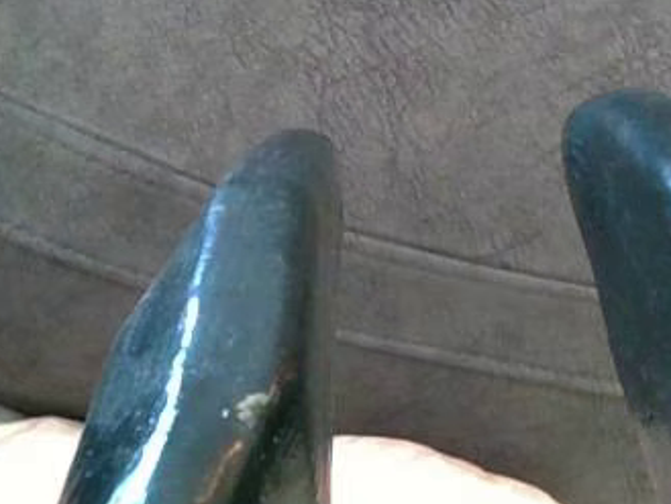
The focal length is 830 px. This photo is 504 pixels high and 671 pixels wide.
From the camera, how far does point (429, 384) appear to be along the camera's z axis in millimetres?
283

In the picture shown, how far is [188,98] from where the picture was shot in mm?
253

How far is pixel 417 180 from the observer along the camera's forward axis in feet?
0.82

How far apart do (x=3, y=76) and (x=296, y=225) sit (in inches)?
8.64

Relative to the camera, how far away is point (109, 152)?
10.02 inches

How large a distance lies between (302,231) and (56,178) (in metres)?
0.21

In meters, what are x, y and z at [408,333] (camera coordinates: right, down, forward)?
(0.024, 0.026, 0.270)

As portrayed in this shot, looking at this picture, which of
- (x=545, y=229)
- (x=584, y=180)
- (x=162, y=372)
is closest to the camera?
(x=162, y=372)

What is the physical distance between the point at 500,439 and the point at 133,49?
18.5cm

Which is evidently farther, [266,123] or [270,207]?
[266,123]

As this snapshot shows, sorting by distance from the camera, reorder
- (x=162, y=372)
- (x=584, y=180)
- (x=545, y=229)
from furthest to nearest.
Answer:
(x=545, y=229) → (x=584, y=180) → (x=162, y=372)

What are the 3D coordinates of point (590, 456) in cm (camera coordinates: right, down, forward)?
(9.2, 7.3, 29.9)

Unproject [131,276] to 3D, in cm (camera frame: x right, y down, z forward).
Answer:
(-6.7, 0.7, 27.0)

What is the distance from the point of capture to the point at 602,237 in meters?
0.09

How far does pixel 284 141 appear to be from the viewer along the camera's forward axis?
8.6 centimetres

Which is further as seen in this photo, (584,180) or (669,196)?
(584,180)

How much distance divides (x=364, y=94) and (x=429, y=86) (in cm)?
2.1

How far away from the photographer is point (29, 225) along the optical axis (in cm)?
26.6

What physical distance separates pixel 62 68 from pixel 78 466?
21.8 cm

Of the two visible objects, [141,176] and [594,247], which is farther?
[141,176]

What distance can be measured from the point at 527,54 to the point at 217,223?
20.5cm

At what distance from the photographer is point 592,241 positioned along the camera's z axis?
0.302 feet

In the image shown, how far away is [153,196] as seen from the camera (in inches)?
10.11
